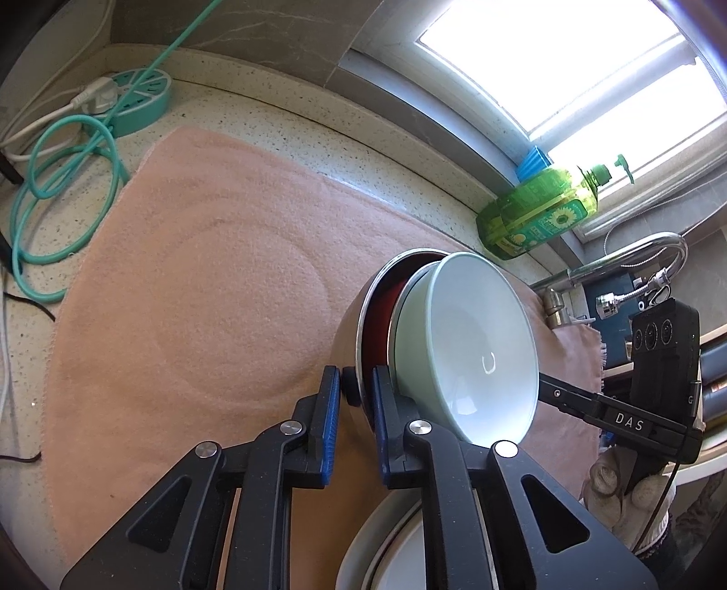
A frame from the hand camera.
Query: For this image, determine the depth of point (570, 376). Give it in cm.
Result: Roughly 40.8 centimeters
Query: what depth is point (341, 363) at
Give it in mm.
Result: Roughly 125 millimeters
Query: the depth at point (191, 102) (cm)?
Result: Roughly 22.8 centimeters
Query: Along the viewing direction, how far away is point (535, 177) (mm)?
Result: Roughly 330 millimeters
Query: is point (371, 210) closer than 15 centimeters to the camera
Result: No
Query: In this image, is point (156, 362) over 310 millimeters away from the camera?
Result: No
